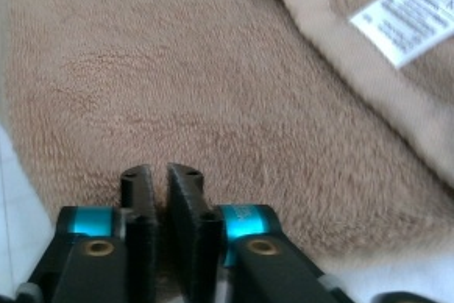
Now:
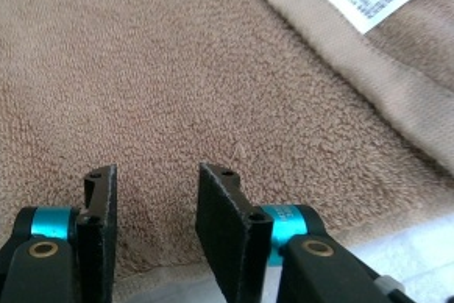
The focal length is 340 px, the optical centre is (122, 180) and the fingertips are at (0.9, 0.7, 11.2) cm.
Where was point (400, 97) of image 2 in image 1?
[435, 135]
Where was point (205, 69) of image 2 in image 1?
[231, 95]
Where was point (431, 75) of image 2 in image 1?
out of view
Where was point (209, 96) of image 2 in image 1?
[237, 122]
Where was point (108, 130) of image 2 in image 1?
[132, 145]
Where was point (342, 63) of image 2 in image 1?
[375, 97]
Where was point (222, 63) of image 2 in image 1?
[250, 90]
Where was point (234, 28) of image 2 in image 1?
[263, 57]
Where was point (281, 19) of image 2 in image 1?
[312, 49]
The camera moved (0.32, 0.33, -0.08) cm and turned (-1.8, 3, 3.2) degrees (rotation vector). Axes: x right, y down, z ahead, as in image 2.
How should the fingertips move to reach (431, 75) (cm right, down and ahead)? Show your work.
Match in image 1: out of view, so can't triangulate
Estimated depth ≈ 12.1 cm
Right of the camera = (x − centre x) × depth / focal length = (431 − 122) × 12.1 / 340 = 11.0 cm
Down from the camera = (y − centre y) × depth / focal length = (75 − 180) × 12.1 / 340 = -3.7 cm
From the fingertips = (right, down, depth) − fingertips = (11.0, -3.7, 12.1) − (0.9, 0.7, 11.2) = (10.1, -4.4, 0.9) cm
Would the fingertips close on that exact spot? no
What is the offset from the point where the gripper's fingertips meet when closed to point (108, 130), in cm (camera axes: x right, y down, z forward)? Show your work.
Match in image 1: (132, 145)
Lens distortion: small
With the camera's turn undone = (132, 145) rotated by (1.8, -3, -3.2) degrees = (112, 134)
Parallax in x = 112 − 108 = 4 px, too small to triangulate
Estimated depth ≈ 11.8 cm
Right of the camera = (x − centre x) × depth / focal length = (108 − 122) × 11.8 / 340 = -0.5 cm
Down from the camera = (y − centre y) × depth / focal length = (130 − 180) × 11.8 / 340 = -1.7 cm
From the fingertips = (right, down, depth) − fingertips = (-0.5, -1.7, 11.8) − (0.9, 0.7, 11.2) = (-1.4, -2.4, 0.6) cm
Would the fingertips close on that exact spot? no
